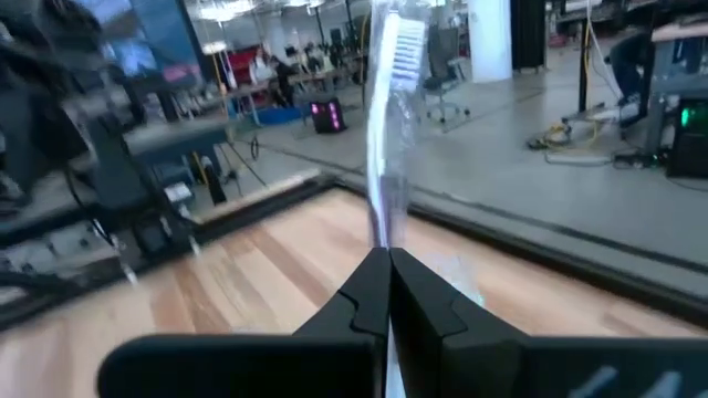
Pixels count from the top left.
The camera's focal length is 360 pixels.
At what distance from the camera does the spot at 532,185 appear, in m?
Around 2.593 metres.

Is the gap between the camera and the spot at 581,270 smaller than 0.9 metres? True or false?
true

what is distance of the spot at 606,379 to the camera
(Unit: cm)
Close to 3.6 centimetres.

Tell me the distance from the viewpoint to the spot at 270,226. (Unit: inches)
Around 26.9 inches.

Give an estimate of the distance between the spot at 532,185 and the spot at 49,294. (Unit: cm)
My estimate is 270.9 centimetres.

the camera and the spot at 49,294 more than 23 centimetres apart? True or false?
true

